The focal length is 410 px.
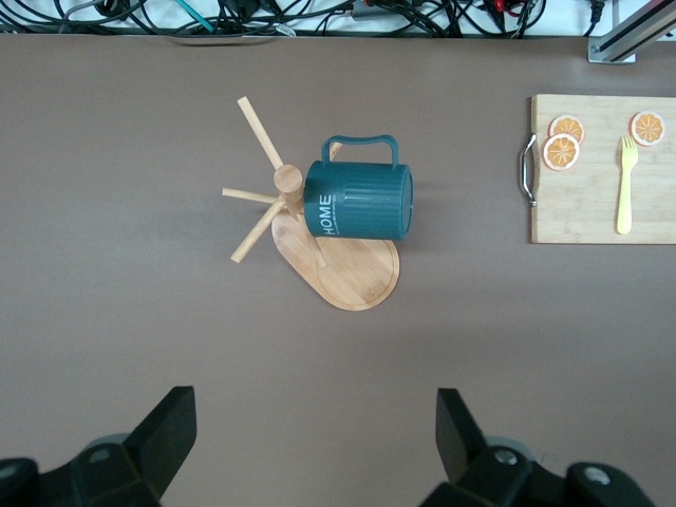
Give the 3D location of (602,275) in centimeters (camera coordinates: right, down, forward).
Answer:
(43.3, 2.8, 67.3)

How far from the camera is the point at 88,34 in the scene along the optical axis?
61.5cm

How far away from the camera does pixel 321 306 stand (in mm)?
640

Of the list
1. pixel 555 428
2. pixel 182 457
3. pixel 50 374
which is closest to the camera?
pixel 182 457

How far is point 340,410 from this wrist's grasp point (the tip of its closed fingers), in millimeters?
510

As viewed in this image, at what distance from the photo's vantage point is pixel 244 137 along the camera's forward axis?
0.632 metres

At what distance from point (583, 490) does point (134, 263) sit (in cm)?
64.6

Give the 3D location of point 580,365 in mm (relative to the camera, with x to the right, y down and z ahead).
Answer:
(394, 178, 670)

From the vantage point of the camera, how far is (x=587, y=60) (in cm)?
66.8

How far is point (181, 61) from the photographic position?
62.5cm

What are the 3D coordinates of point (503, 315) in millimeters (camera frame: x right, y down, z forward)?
(262, 93, 660)

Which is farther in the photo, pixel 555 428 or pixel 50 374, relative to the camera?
pixel 555 428

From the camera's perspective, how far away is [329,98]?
0.641 meters

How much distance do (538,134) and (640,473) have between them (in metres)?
0.585

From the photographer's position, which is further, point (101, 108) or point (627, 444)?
point (627, 444)

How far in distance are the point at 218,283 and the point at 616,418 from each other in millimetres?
686

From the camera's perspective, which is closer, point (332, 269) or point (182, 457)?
point (182, 457)

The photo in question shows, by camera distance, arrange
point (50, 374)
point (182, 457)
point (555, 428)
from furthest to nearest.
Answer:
point (555, 428)
point (50, 374)
point (182, 457)

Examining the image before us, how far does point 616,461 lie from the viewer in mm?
673

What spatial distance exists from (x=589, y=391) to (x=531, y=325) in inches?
5.87

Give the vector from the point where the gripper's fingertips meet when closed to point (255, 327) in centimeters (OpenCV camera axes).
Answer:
(-12.3, 4.6, 46.9)

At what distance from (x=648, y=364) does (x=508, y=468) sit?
0.756 meters

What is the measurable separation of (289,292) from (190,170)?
9.48 inches

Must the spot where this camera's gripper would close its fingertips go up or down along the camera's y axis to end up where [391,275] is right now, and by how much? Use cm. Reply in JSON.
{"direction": "up", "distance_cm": 3.6}

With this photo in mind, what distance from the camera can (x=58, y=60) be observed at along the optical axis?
2.009 ft

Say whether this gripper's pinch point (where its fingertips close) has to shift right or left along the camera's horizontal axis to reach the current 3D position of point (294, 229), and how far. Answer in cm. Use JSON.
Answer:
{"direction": "left", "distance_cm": 6.2}

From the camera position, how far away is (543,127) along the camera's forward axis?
0.648 meters
